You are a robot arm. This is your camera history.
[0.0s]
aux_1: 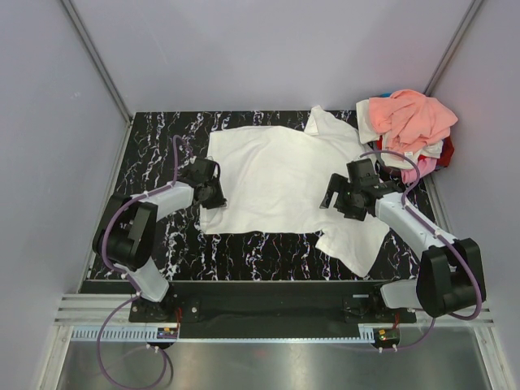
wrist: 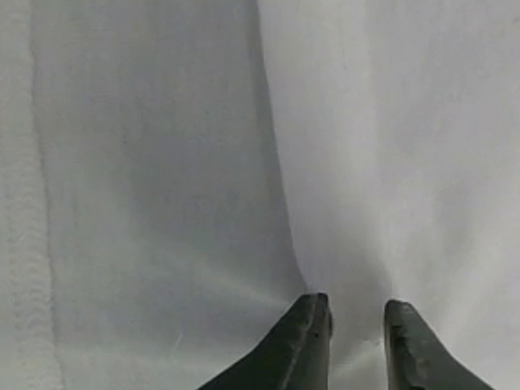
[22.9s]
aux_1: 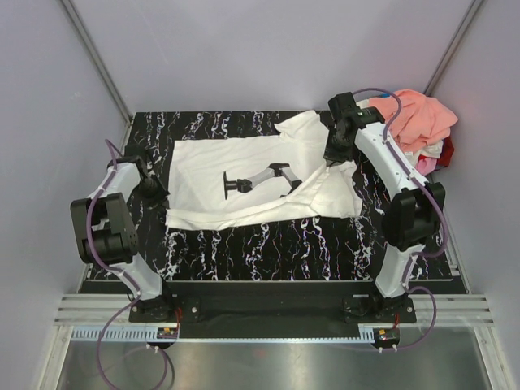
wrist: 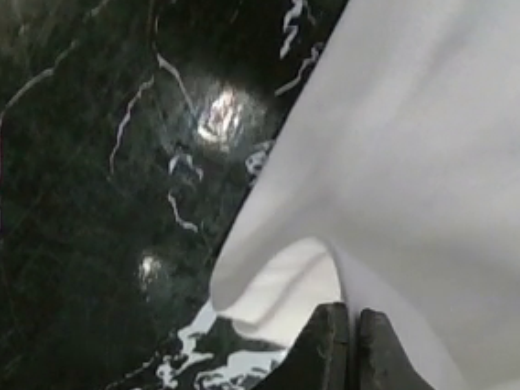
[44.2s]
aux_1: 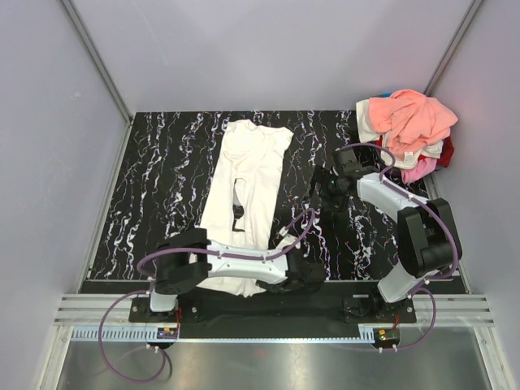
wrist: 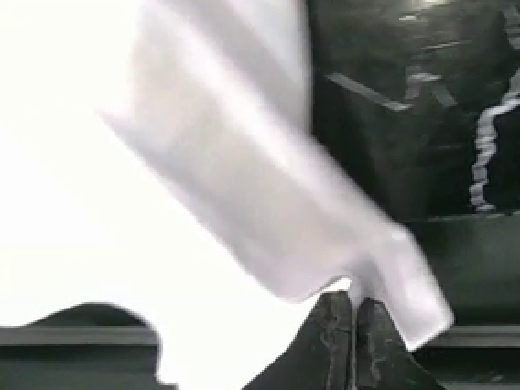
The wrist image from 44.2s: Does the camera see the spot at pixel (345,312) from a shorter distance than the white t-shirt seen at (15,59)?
Yes
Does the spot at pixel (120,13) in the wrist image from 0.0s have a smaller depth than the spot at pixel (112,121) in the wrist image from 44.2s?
Yes
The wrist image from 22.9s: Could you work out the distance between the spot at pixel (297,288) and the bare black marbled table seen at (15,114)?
Roughly 8.2 centimetres
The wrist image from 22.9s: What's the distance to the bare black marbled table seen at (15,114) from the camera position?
Roughly 16.1 centimetres
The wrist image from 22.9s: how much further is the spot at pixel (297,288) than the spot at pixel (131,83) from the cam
Roughly 3.8 centimetres
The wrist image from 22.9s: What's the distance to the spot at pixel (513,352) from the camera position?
Roughly 21.9 centimetres
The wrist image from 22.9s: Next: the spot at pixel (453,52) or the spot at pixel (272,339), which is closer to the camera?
The spot at pixel (453,52)
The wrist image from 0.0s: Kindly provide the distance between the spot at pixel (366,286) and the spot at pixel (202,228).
Roughly 3.9 centimetres
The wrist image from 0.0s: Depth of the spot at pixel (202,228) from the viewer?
Roughly 14.6 centimetres
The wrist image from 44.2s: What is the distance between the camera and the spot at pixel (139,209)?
Roughly 17.7 centimetres
